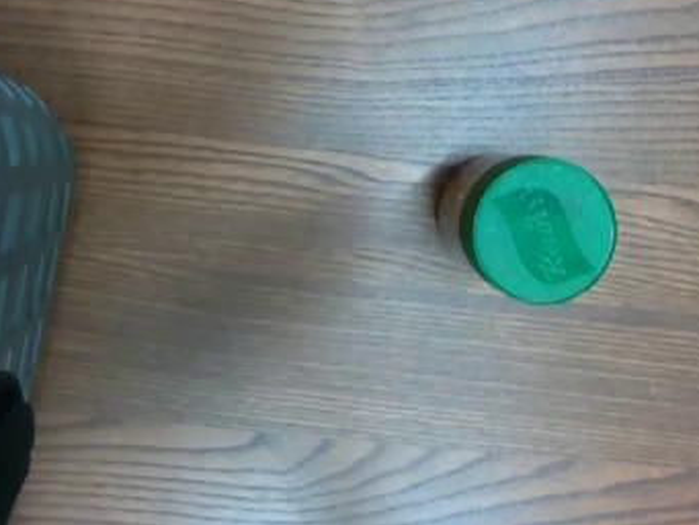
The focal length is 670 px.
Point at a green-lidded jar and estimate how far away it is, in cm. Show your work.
Location: (527, 216)
Opposite edges: (480, 273), (583, 170)
Size in the image = √((583 - 480)² + (273 - 170)²) = 146 px
True size ≈ 6.4 cm
Depth = focal length · true size / size in the image = 670 · 6.4 / 146 = 29.4 cm
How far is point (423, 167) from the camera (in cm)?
37.3
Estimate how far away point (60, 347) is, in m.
0.37
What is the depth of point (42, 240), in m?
0.31
